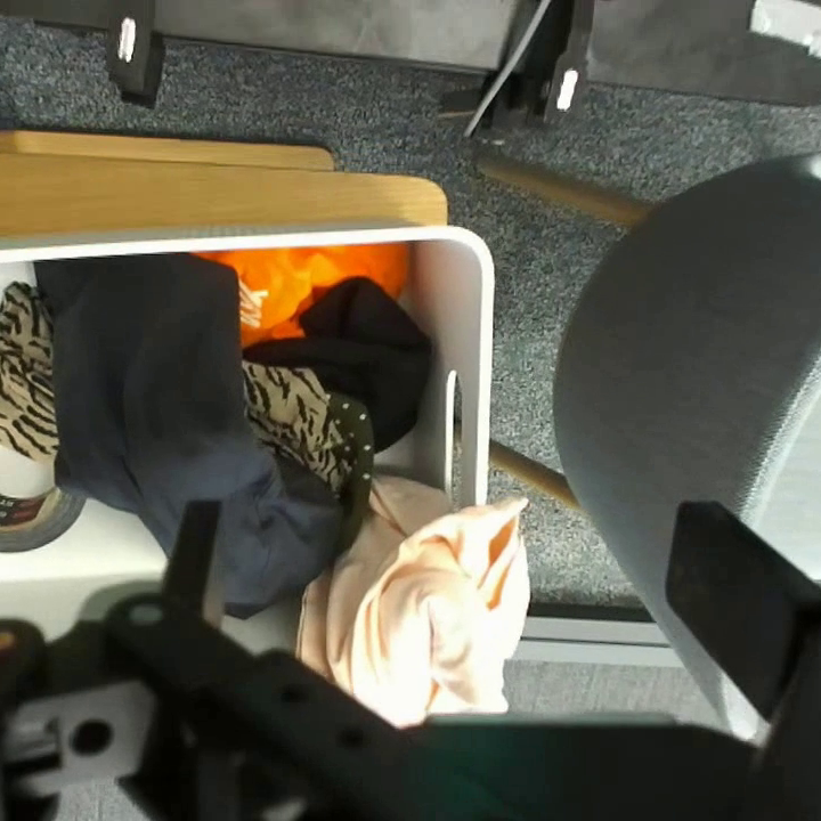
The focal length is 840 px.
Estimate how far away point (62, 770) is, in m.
0.112
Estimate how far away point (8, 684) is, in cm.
9.8
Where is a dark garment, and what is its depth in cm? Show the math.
Location: (363, 349)
Edge pixels: (301, 314), (421, 398)
Size in the image = sqrt((421 - 301)^2 + (398 - 314)^2) = 146 px
Actual size: about 9.8 cm
Depth = focal length * actual size / size in the image = 840 * 9.8 / 146 = 56.4 cm
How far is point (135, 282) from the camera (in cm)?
47.6
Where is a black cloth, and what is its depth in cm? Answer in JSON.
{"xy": [160, 452], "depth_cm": 42.5}
